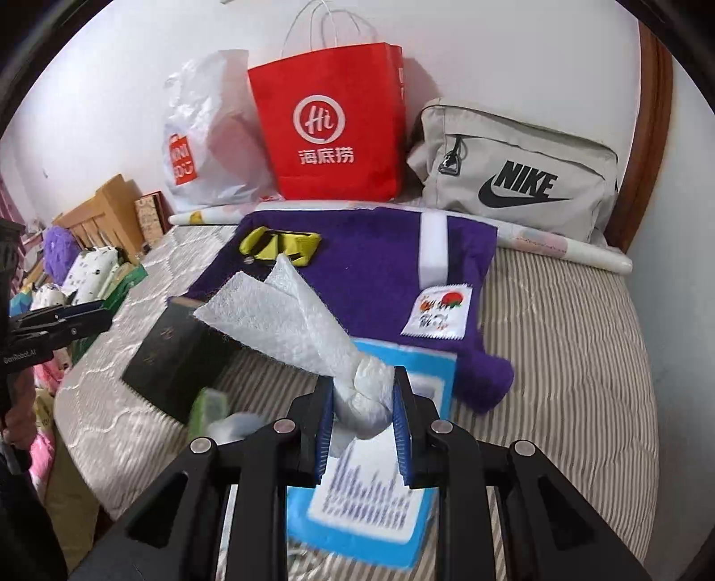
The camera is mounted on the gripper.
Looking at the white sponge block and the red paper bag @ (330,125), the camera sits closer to the white sponge block.
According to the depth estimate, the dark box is 8.4in from the camera.
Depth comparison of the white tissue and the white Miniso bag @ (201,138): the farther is the white Miniso bag.
